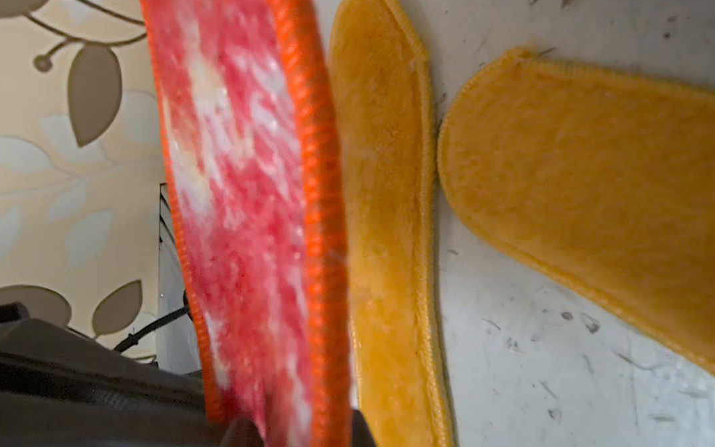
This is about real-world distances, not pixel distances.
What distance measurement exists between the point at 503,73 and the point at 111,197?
0.52 metres

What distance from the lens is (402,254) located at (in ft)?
0.64

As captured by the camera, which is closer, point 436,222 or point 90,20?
point 436,222

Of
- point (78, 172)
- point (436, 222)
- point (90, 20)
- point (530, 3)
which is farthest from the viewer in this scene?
point (78, 172)

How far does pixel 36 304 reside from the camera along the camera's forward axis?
52.5 centimetres

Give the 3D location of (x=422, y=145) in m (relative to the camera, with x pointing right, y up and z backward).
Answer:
(0.024, 0.030, -0.181)

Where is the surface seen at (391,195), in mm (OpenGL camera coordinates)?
(14, 12, -198)

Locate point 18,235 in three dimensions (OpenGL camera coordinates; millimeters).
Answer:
(-403, -13, -475)

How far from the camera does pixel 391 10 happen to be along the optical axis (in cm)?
18.4

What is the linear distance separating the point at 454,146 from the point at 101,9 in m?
0.45

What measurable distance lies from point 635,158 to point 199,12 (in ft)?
0.36

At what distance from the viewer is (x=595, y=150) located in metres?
0.13

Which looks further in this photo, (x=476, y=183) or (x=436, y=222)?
(x=436, y=222)

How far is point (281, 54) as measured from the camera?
6.0cm

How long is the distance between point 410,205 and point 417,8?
0.241ft

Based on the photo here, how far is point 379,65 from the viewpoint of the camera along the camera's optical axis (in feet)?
0.64

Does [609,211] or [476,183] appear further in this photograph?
[476,183]

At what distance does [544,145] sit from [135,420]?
0.430 feet

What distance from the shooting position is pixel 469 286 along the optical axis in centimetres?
17.7

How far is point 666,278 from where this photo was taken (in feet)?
0.40

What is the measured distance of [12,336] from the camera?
11.8cm

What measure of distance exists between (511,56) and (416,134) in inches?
1.77

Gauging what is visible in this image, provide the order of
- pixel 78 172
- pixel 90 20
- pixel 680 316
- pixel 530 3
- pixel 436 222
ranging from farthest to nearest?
pixel 78 172, pixel 90 20, pixel 436 222, pixel 530 3, pixel 680 316
